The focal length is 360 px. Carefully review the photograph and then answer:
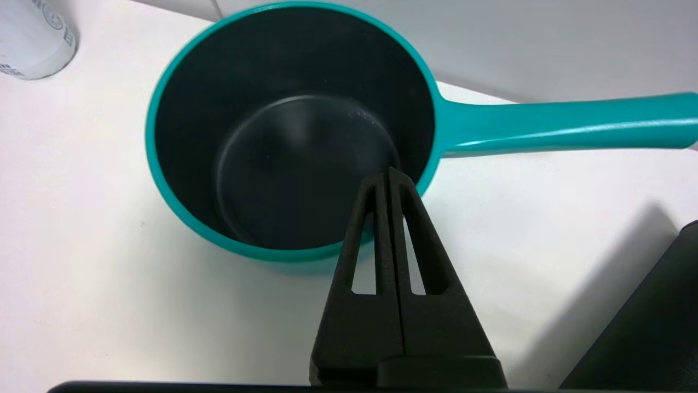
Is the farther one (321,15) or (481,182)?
(481,182)

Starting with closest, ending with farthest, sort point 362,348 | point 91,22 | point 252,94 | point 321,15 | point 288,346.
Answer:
point 362,348 < point 321,15 < point 252,94 < point 288,346 < point 91,22

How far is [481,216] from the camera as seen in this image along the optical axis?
7.69 inches

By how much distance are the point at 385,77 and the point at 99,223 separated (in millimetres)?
181

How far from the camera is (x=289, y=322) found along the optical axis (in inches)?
6.99

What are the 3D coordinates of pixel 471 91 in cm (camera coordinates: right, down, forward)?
(7.9, -6.7, 22.7)

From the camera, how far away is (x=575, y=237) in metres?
0.189

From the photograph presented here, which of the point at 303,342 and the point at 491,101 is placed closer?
the point at 303,342

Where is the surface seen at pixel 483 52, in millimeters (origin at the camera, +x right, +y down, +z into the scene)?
(78, -83, 205)

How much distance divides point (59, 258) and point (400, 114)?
0.651 feet

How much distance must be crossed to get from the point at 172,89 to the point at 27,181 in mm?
171

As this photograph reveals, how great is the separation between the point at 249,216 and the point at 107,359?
114 mm

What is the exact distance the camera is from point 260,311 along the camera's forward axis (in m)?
0.180

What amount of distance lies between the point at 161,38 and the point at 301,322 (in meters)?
0.220

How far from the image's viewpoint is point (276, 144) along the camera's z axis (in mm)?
145

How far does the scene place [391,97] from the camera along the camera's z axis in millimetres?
130

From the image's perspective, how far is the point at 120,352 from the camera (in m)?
0.174

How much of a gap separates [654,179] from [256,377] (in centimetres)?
24.1

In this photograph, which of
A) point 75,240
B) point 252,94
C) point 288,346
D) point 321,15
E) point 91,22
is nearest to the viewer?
point 321,15

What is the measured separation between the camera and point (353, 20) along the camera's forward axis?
11.7cm

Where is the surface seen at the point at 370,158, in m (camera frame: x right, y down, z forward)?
(0.009, -0.015, 0.142)

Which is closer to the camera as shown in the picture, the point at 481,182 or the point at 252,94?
the point at 252,94

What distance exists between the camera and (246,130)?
145mm
